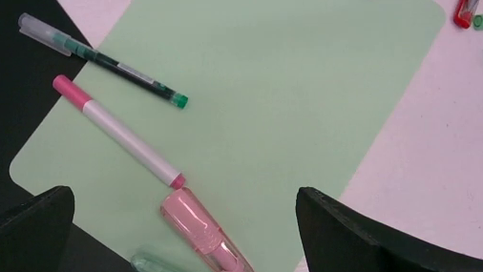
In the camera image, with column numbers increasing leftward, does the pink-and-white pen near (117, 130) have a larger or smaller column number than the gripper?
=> larger
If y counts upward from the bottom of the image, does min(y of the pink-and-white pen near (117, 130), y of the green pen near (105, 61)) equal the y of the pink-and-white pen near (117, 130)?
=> yes
